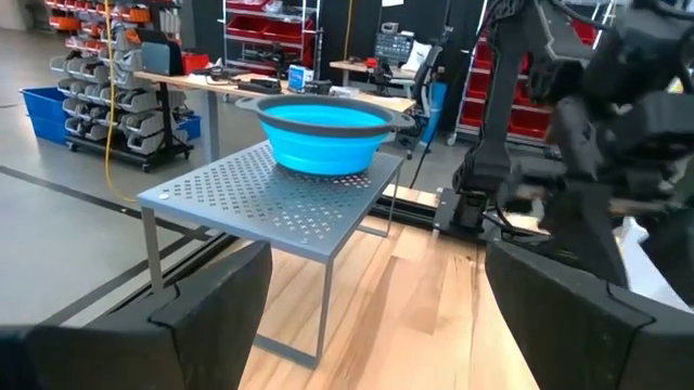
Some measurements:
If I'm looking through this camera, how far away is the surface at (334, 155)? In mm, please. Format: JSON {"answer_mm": 435}
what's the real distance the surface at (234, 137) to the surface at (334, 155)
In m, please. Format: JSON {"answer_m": 3.367}
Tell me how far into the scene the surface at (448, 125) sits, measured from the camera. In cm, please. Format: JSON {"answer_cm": 417.2}
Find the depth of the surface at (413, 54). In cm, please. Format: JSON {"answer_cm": 375.2}
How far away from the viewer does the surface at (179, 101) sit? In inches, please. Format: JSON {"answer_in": 118.0}
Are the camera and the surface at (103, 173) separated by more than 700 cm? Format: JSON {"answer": false}
